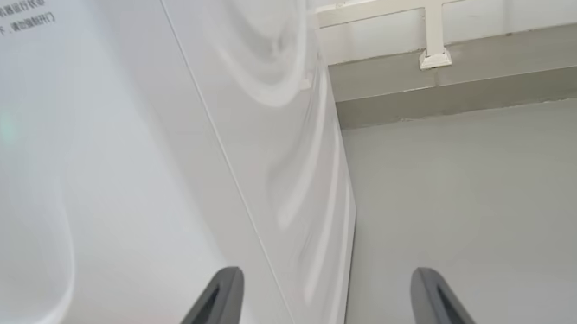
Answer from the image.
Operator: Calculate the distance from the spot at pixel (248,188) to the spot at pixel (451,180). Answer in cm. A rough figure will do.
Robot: 55 cm or so.
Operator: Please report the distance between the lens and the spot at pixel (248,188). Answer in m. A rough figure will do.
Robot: Somewhere near 0.29 m.
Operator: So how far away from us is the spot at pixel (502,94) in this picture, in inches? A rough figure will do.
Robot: 36 in, roughly.
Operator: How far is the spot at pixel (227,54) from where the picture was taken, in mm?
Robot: 284 mm or so.
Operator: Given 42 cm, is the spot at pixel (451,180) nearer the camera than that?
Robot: nope
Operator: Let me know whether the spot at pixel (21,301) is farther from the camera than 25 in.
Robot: nope
